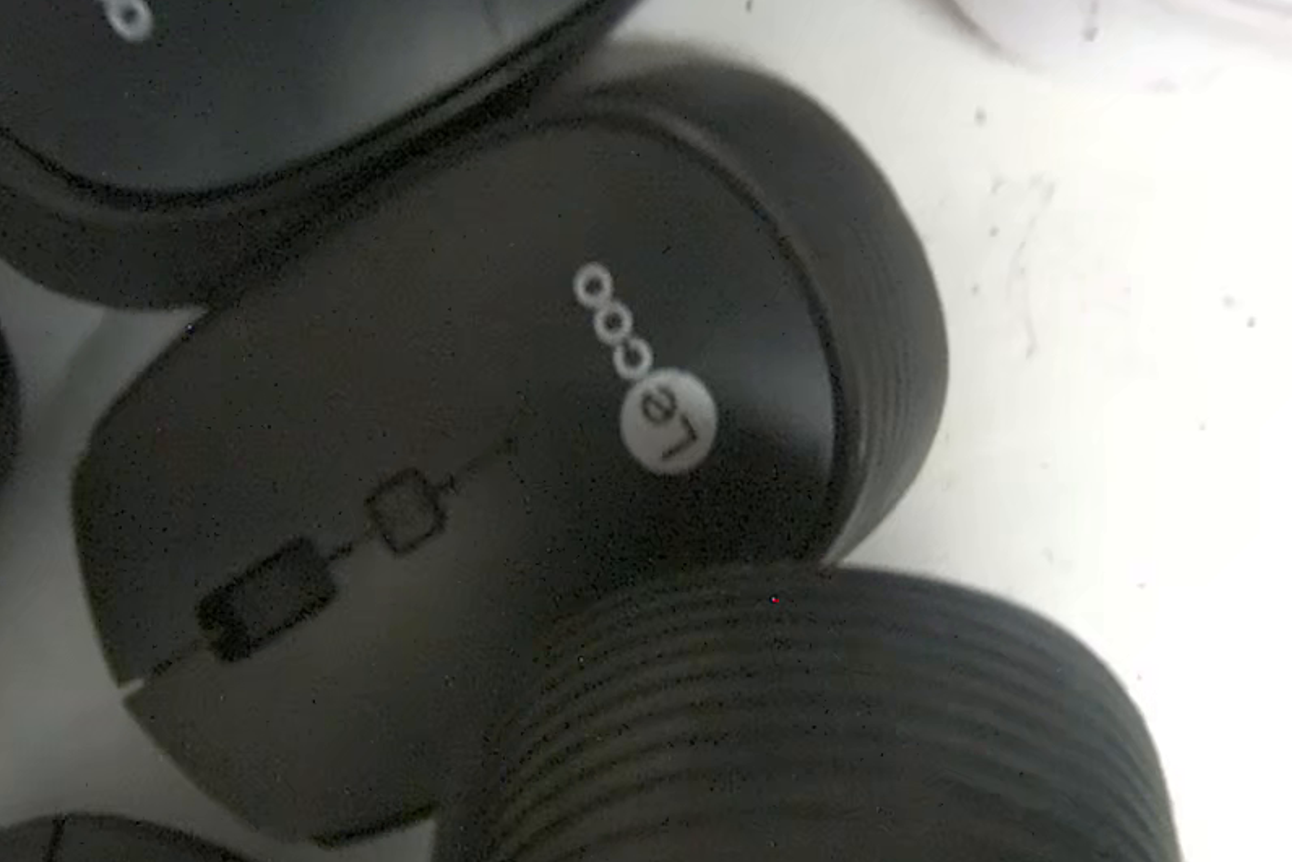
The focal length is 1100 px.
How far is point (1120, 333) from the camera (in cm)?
13.8
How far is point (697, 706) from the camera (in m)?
0.071
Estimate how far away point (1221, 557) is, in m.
0.139
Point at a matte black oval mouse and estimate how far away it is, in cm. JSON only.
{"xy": [591, 369], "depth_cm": 10.5}
